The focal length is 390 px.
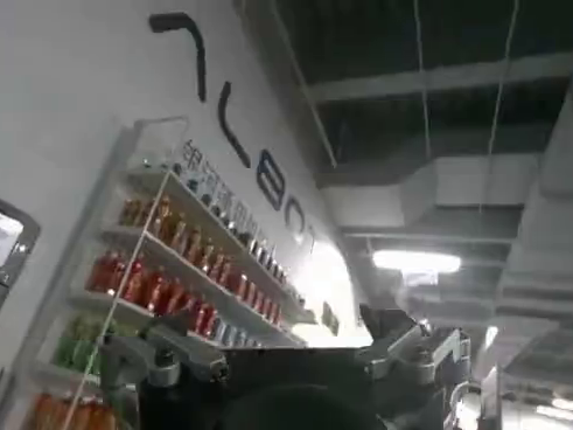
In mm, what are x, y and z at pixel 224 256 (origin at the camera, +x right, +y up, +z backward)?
(-408, -270, -2506)

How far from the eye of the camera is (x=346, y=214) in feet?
17.916

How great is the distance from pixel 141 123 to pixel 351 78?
2.339 m

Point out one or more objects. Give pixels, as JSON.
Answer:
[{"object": "lit lamp", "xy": [418, 259]}]

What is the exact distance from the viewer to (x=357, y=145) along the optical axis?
5.113m

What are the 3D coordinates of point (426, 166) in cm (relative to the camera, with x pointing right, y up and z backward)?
(160.5, 55.7, -457.5)

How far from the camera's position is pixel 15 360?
1.482m

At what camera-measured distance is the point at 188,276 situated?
83.72 inches

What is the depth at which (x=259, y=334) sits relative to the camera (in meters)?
3.074

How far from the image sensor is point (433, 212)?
565.1 centimetres

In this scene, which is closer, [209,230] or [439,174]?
[209,230]

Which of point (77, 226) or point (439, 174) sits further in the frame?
point (439, 174)

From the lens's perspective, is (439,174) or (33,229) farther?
(439,174)

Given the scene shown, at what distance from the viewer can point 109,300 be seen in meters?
1.580

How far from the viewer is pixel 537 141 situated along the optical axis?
13.228 ft

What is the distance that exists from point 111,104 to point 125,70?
0.739ft

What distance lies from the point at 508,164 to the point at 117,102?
395.7 centimetres

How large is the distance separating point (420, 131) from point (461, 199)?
103.1 cm
